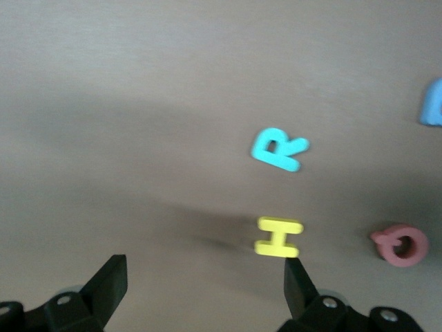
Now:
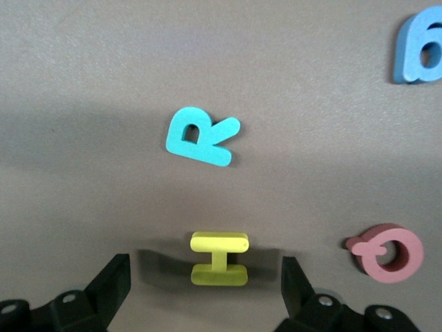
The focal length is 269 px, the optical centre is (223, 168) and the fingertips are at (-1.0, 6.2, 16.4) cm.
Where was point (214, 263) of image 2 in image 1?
[274, 239]
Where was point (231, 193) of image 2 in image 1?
[293, 190]
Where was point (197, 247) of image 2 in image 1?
[263, 227]
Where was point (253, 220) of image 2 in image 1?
[306, 211]
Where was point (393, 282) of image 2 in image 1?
[403, 266]
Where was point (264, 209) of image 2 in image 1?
[315, 204]
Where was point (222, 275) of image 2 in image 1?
[279, 249]
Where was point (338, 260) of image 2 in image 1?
[363, 246]
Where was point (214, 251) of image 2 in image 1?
[275, 231]
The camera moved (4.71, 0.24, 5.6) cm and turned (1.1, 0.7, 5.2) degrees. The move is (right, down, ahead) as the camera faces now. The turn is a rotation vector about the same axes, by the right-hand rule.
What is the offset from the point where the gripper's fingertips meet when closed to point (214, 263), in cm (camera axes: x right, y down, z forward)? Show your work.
In image 1: (274, 239)
Lens distortion: small
With the camera's turn undone = (274, 239) rotated by (-1.1, -0.7, -5.2) degrees = (277, 240)
Shift in x = 277 - 214 = 63 px
Pixels from centre = 277 - 223 = 54 px
Depth = (focal length · move right - pixels from centre · move ahead) / shift = (269 · 4.71 - 54 · 5.6) / 63 = (1266.99 - 302.4) / 63 = 964.59 / 63 = 15.3 cm
Right of the camera = (x - centre x) · depth / focal length = (214 - 223) · 15.3 / 269 = -0.5 cm
Down from the camera = (y - centre y) · depth / focal length = (263 - 168) · 15.3 / 269 = 5.4 cm
Offset = (right, down, depth) - fingertips = (-0.5, 5.4, 15.3) - (-1.0, 6.2, 16.4) = (0.5, -0.8, -1.1) cm
If I closed now, would that point be between the fingertips? yes
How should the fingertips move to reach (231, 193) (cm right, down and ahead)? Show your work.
In image 1: (293, 190)
Lens distortion: small
With the camera's turn undone = (293, 190) rotated by (-1.1, -0.7, -5.2) degrees = (292, 189)
Shift in x = 292 - 231 = 61 px
Pixels from centre = 292 - 223 = 69 px
Depth = (focal length · move right - pixels from centre · move ahead) / shift = (269 · 4.71 - 69 · 5.6) / 61 = (1266.99 - 386.4) / 61 = 880.59 / 61 = 14.4 cm
Right of the camera = (x - centre x) · depth / focal length = (231 - 223) · 14.4 / 269 = 0.4 cm
Down from the camera = (y - centre y) · depth / focal length = (193 - 168) · 14.4 / 269 = 1.3 cm
Offset = (right, down, depth) - fingertips = (0.4, 1.3, 14.4) - (-1.0, 6.2, 16.4) = (1.4, -4.9, -2.0) cm
If I closed now, would that point be between the fingertips? no
